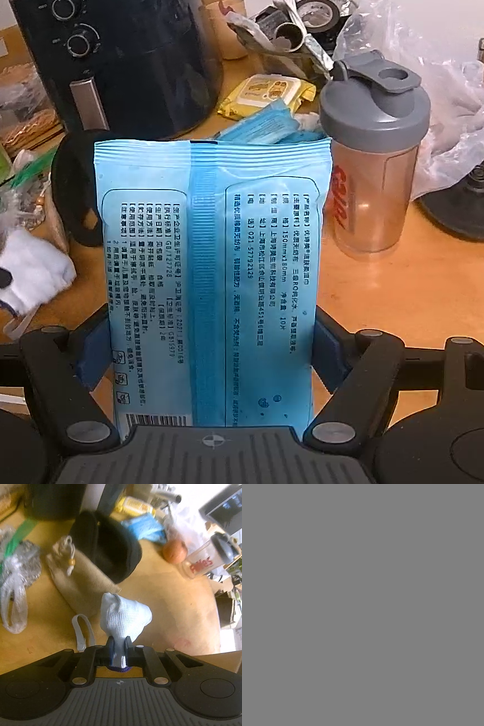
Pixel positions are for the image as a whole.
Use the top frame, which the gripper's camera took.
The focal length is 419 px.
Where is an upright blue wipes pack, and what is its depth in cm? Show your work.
Location: (213, 271)
Edge pixels: (107, 288), (317, 288)
Span in pixels = 317 - 107 = 210 px
Actual span ≈ 6.3 cm
Depth = focal length × actual span / span in pixels = 419 × 6.3 / 210 = 12.6 cm
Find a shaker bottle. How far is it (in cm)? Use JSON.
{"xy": [374, 160], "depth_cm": 29.2}
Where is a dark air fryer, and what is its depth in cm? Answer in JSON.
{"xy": [118, 48], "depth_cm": 47.9}
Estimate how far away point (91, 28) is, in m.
0.457
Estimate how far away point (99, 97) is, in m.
0.521
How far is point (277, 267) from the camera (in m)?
0.120
